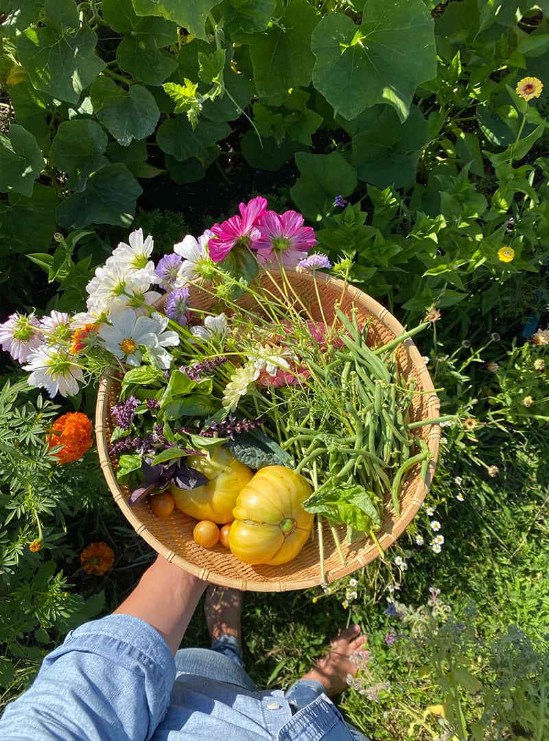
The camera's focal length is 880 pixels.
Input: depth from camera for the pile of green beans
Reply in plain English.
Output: The pile of green beans has a depth from the camera of 922 mm.
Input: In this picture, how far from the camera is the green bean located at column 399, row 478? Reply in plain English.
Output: The distance from the camera to the green bean located at column 399, row 478 is 918 mm.
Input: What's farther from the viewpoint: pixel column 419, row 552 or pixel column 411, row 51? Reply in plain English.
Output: Of the pair pixel column 419, row 552 and pixel column 411, row 51, the one farther out is pixel column 419, row 552.
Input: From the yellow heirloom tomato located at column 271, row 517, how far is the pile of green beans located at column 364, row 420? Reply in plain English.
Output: The Euclidean distance from the yellow heirloom tomato located at column 271, row 517 to the pile of green beans located at column 364, row 420 measures 140 mm.
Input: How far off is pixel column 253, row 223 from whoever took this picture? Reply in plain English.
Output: The range from the camera to pixel column 253, row 223 is 890 mm.
